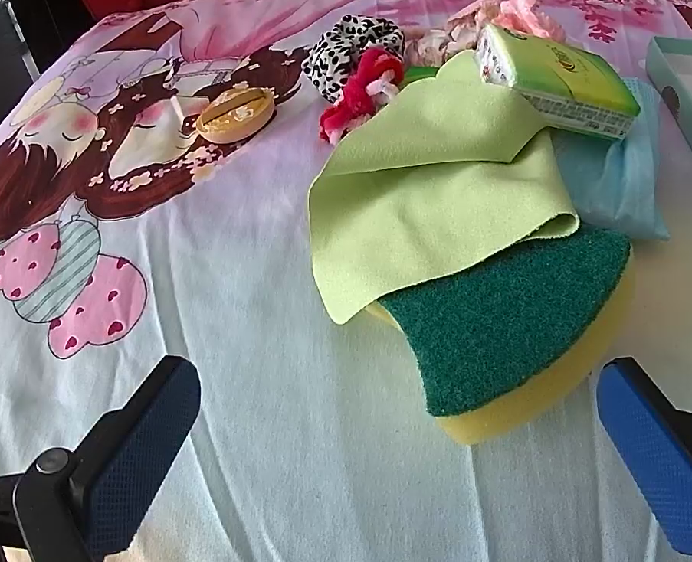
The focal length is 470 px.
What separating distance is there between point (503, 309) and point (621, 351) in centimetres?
7.5

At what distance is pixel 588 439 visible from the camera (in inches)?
5.73

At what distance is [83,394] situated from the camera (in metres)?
0.194

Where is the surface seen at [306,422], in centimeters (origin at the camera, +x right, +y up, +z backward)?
(-1.5, -5.3, -17.1)

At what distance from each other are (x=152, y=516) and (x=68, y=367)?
0.091 metres

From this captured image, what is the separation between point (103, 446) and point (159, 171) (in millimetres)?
235

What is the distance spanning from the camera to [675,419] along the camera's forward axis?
7.5 cm

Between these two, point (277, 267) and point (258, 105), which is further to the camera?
point (258, 105)

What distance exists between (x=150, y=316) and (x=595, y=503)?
0.663 feet

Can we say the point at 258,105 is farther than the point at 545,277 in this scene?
Yes

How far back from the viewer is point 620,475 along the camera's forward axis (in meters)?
0.135

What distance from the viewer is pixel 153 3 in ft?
1.746

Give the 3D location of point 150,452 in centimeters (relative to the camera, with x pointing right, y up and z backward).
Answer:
(-4.1, -3.6, -8.8)

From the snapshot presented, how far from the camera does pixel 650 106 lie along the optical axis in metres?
0.186

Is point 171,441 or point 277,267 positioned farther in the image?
point 277,267

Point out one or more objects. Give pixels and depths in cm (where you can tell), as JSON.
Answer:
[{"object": "light green cloth", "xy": [428, 190], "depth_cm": 16.9}, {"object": "green tissue pack", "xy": [559, 78], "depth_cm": 15.6}, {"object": "gold round compact", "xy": [235, 113], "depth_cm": 27.3}, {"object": "red-pink hair tie", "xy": [360, 90]}, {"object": "blue face mask", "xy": [615, 175], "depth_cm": 17.3}, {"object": "leopard scrunchie", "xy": [348, 49], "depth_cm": 24.4}]

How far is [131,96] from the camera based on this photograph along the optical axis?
13.30 inches

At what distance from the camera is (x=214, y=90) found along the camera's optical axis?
1.064 feet
